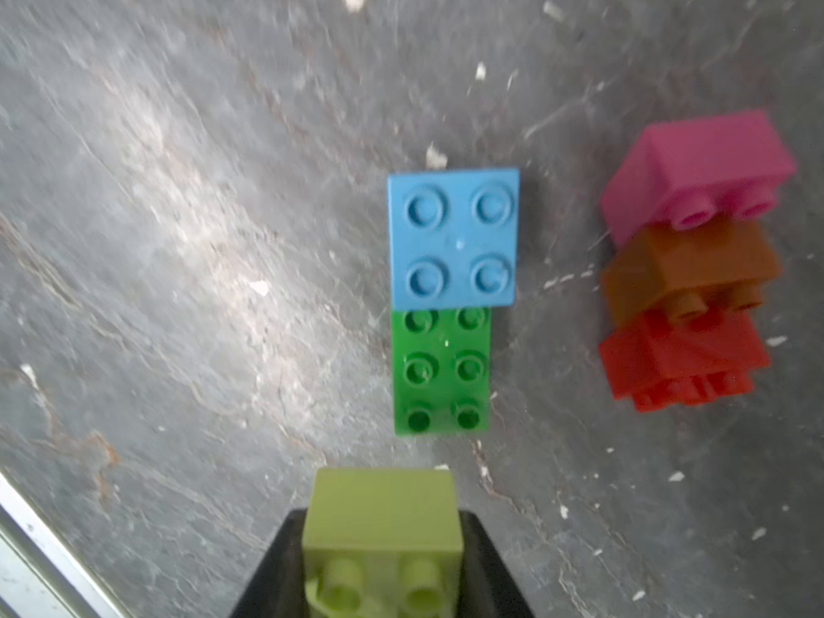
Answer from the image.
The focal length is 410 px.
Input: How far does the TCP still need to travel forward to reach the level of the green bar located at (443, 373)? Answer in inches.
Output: 1.8 inches
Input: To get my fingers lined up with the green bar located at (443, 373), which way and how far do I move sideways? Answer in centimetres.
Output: Right: 1.6 centimetres
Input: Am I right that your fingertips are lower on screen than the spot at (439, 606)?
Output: No
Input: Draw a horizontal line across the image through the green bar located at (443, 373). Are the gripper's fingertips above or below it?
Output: Below
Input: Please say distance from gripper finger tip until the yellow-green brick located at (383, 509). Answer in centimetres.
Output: 1.4 centimetres
